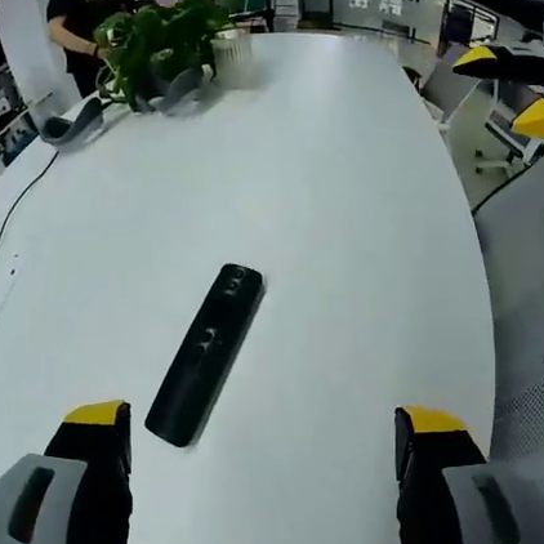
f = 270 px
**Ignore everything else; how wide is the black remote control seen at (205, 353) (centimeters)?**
4.1 cm

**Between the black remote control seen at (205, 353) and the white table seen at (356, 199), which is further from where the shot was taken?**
The white table

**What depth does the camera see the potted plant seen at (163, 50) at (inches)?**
15.3 in

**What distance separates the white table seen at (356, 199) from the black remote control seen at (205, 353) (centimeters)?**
21.9 cm

